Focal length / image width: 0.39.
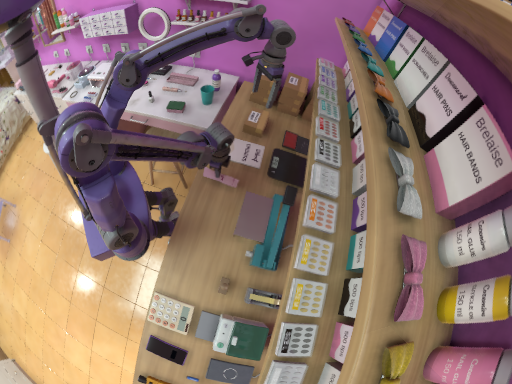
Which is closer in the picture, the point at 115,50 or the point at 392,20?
the point at 392,20

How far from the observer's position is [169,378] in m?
0.464

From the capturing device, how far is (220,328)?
0.532 metres

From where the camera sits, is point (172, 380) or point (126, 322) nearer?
point (172, 380)

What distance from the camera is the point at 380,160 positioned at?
0.202 metres

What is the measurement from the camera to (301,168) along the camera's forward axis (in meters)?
0.916

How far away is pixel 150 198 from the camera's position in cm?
95.0

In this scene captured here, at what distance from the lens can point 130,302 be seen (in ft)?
3.675

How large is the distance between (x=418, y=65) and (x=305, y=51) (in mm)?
845

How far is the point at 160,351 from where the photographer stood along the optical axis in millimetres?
502

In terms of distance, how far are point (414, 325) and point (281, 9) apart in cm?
121.4

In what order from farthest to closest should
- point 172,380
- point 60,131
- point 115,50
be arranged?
point 115,50
point 172,380
point 60,131

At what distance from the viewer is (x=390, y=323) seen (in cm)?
12.7

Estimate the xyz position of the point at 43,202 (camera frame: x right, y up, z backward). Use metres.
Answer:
(-2.193, -0.108, -1.189)

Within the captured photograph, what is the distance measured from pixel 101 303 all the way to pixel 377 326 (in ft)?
5.852

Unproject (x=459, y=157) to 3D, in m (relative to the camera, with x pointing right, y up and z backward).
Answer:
(0.270, 0.046, -0.160)

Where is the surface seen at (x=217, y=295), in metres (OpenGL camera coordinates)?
(-0.141, -0.379, -0.649)

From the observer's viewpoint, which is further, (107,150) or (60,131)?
(107,150)

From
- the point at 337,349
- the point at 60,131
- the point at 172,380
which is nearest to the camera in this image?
the point at 60,131

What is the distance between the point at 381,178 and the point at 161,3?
1408 millimetres

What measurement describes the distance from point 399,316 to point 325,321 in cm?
24.8

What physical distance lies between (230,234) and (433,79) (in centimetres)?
77.6

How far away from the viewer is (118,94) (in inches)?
17.83
